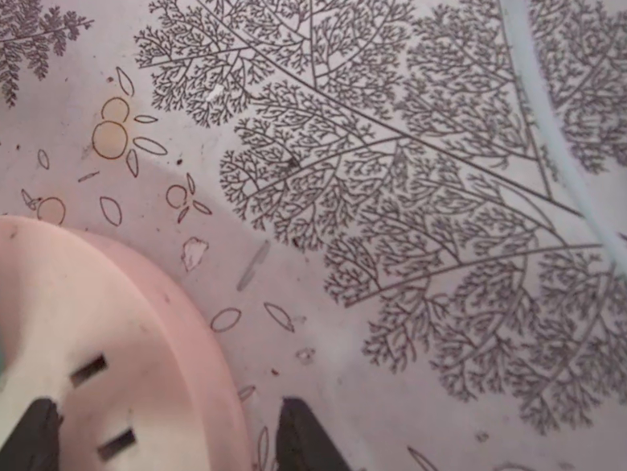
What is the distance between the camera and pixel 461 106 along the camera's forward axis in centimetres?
12.9

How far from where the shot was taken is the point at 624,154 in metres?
0.125

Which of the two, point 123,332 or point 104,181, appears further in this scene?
point 104,181

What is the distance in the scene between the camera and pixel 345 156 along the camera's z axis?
12.9 cm

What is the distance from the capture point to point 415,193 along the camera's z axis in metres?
0.127

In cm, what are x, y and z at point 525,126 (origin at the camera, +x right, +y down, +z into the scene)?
(4.2, -2.3, 12.7)

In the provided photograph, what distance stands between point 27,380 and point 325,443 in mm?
54

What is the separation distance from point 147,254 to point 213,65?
48mm

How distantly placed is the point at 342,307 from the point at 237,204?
0.102 feet

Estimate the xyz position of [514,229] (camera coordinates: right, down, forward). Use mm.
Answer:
(38, -3, 125)

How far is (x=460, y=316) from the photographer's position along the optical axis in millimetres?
124

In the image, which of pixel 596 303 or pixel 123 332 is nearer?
pixel 123 332

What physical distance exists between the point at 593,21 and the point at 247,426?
0.357 ft

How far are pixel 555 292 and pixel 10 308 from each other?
106 millimetres

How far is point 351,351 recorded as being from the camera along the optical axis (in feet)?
0.410

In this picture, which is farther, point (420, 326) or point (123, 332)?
point (420, 326)

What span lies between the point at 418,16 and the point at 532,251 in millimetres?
53

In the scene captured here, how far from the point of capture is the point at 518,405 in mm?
122

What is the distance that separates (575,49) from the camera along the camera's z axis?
12.8 centimetres

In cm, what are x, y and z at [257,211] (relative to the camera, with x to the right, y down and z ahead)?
(-1.4, -0.6, 12.9)

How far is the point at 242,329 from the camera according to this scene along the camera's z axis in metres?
0.127
